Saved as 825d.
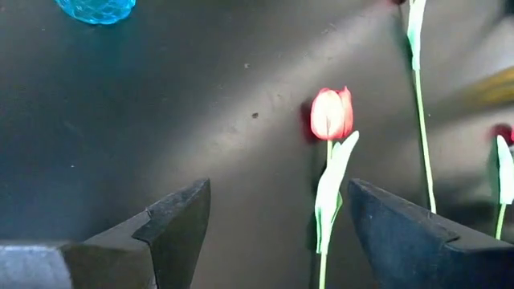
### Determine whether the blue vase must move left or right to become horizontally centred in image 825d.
right

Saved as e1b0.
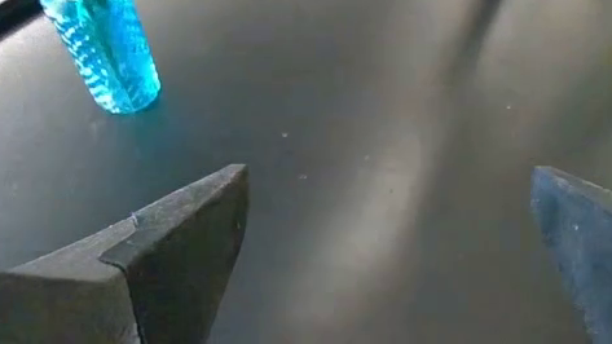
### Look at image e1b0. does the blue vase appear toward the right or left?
left

